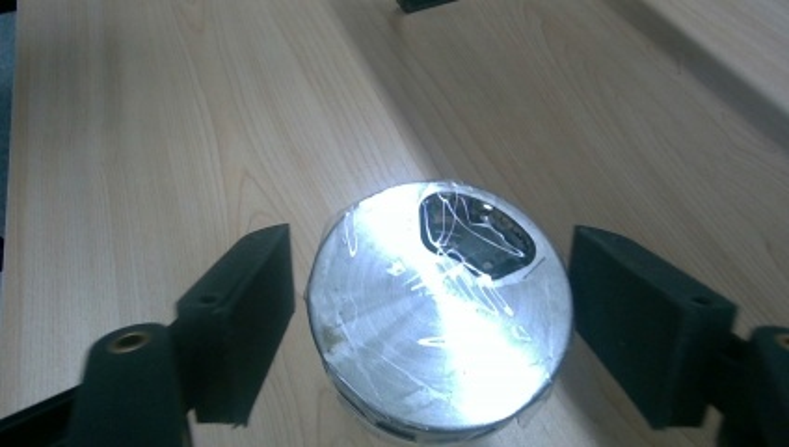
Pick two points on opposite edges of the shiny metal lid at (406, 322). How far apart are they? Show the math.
True size ~ 5.8 cm
Opposite edges: (320, 357), (559, 261)
Size in pixels = sqrt((559 - 320)**2 + (357 - 261)**2) = 258 px
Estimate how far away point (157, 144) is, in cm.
33.2
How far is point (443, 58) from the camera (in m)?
0.387
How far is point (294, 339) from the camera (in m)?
0.245
